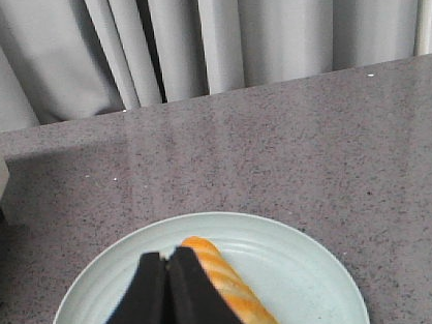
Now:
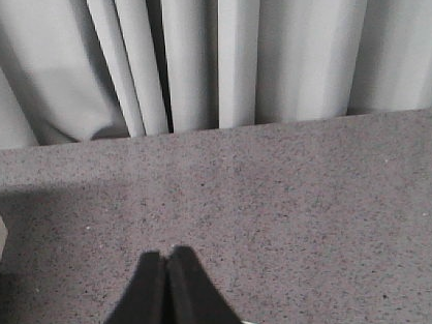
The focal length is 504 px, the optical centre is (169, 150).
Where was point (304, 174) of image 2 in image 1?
[289, 117]
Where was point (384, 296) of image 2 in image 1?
[369, 193]
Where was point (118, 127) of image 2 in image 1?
[115, 107]
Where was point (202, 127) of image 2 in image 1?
[193, 96]
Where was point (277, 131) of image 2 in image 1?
[263, 90]
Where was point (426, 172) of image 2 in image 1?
[405, 101]
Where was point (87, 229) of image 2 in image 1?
[85, 177]
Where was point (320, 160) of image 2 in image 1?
[305, 105]
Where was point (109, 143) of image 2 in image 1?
[106, 116]
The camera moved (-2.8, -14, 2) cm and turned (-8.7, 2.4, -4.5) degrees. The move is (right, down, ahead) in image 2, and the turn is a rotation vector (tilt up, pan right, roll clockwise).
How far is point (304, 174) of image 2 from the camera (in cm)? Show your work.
Match in image 1: (289, 117)
Lens distortion: small
Corrected for the turn = (289, 117) rotated by (8.7, -2.4, 4.5) degrees = (274, 48)
Disparity in y = 48 − 174 = -126 px
Pixels from centre = 48 − 150 = -102 px
Depth = (focal length × move down − pixels from centre × move ahead) ÷ disparity = (504 × (-14) − (-102) × 2) ÷ (-126) = (-7056 − (-204)) ÷ (-126) = -6852 ÷ (-126) = 54.4 cm
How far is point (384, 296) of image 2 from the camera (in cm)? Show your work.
Match in image 1: (369, 193)
Lens distortion: small
Corrected for the turn = (369, 193) rotated by (8.7, -2.4, 4.5) degrees = (343, 131)
Disparity in y = 131 − 296 = -165 px
Pixels from centre = 131 − 150 = -19 px
Depth = (focal length × move down − pixels from centre × move ahead) ÷ disparity = (504 × (-14) − (-19) × 2) ÷ (-165) = (-7056 − (-38)) ÷ (-165) = -7018 ÷ (-165) = 42.5 cm
